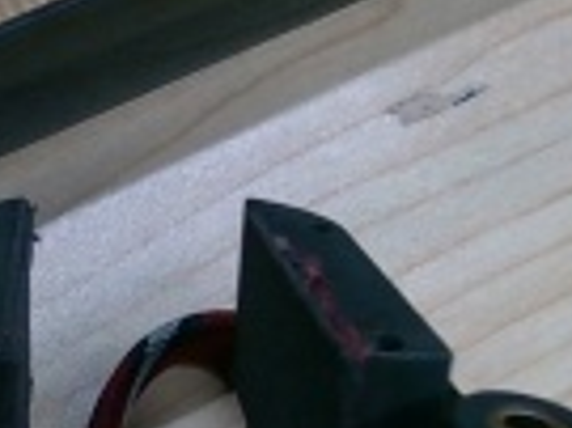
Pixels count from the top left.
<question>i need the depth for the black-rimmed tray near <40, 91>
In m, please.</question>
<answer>The black-rimmed tray near <40, 91> sits about 0.126 m away.</answer>
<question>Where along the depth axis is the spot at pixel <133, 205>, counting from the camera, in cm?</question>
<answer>About 13.8 cm from the camera.</answer>
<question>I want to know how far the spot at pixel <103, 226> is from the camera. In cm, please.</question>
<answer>Estimated at 13.5 cm.</answer>
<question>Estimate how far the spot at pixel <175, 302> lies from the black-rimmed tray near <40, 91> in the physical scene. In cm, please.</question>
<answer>About 3.6 cm.</answer>
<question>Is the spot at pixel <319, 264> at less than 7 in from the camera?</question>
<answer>Yes.</answer>
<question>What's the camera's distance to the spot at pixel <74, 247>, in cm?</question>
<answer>Somewhere near 13.2 cm.</answer>
